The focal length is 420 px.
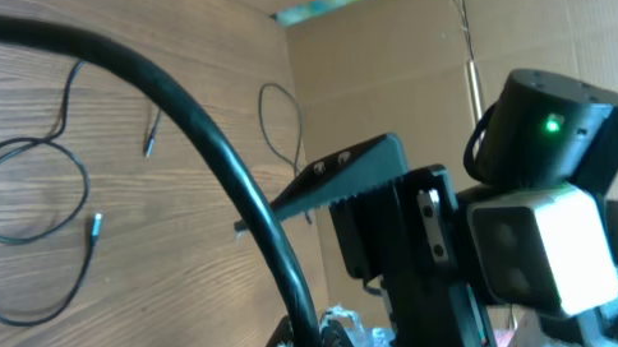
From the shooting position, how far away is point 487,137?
0.804 ft

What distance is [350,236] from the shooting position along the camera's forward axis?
23.3 centimetres

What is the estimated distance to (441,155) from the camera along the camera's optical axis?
945 mm

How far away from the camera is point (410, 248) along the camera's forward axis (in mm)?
213

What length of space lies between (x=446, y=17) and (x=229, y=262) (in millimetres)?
706

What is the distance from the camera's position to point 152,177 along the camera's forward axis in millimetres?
649

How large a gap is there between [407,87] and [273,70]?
1.073 ft

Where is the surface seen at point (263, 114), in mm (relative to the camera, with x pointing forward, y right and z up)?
(960, -103, 135)

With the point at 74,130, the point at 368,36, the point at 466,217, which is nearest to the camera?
the point at 466,217

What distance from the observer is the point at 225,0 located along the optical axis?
90.4 centimetres

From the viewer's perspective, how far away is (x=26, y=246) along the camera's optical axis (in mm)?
473

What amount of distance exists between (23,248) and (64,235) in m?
0.049

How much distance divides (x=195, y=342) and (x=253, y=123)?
1.521 ft

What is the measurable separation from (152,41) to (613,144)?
2.199ft

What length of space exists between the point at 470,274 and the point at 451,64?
821 mm

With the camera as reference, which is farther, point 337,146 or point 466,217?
point 337,146

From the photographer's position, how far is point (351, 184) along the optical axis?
18.2 centimetres

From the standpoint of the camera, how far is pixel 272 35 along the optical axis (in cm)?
105.9

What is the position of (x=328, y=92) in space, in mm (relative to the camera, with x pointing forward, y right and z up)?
(1075, 51, 207)

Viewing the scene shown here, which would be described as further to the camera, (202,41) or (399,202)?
(202,41)

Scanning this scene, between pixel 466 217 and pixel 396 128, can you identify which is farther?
pixel 396 128

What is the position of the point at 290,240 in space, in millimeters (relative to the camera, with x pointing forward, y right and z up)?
(966, -43, -157)

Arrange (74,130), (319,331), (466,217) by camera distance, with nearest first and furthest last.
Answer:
(319,331)
(466,217)
(74,130)
